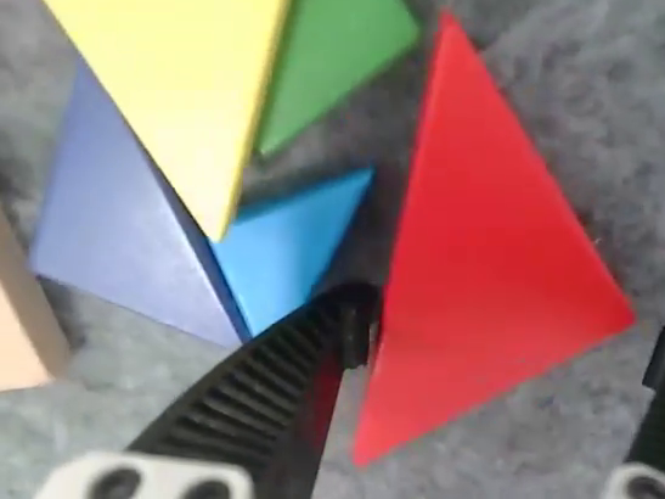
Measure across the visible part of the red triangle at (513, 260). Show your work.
Real size: about 4.4 cm
Edge pixels: (396, 237), (617, 282)
Size in the image = sqrt((617 - 396)^2 + (282 - 237)^2) = 226 px
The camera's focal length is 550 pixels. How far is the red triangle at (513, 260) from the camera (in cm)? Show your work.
Depth = focal length * real size / size in the image = 550 * 4.4 / 226 = 10.7 cm
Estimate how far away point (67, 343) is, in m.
0.128
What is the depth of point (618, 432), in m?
0.132
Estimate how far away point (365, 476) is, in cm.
14.1
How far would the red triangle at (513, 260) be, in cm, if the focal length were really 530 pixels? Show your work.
Depth = focal length * real size / size in the image = 530 * 4.4 / 226 = 10.3 cm
